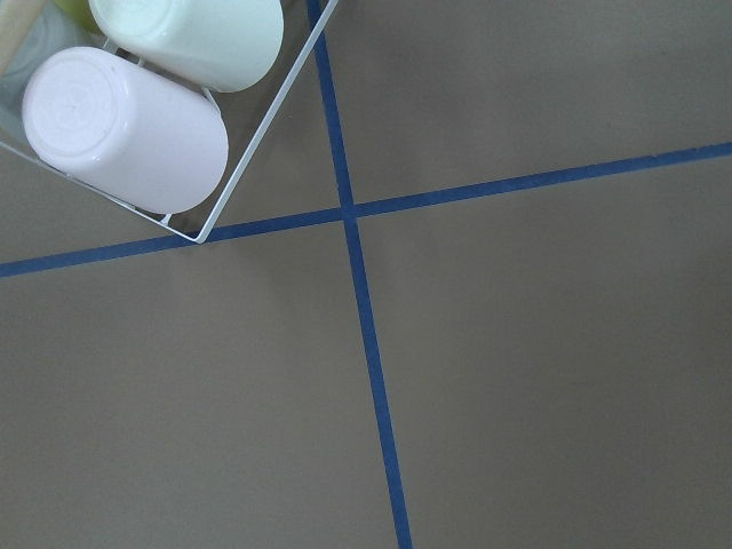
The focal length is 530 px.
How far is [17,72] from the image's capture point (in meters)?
0.239

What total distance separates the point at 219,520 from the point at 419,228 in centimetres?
25.7

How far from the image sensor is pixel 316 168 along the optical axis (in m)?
0.400

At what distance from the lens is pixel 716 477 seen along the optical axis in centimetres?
38.5

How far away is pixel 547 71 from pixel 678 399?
26.3cm

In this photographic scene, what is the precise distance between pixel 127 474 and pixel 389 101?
335mm

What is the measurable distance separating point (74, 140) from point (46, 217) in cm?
20.0

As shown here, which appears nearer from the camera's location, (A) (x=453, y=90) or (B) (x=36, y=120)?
(B) (x=36, y=120)

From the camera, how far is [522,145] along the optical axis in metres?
0.401

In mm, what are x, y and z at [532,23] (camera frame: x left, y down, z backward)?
(-127, -195, -408)

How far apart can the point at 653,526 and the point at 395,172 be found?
31.9 centimetres

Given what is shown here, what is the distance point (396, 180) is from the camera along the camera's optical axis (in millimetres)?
399

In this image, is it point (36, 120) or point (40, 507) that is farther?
point (40, 507)

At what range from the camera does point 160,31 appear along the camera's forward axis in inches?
9.91

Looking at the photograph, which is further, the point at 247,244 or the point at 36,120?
the point at 247,244

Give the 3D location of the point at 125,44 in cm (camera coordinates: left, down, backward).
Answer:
(11.6, -11.2, -25.5)

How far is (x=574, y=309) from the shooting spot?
1.289 feet

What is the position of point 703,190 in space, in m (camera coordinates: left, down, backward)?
(-0.254, -0.066, -0.400)

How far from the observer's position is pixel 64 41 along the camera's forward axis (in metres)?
0.253

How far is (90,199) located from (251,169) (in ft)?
0.398

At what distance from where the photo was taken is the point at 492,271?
39.5 centimetres
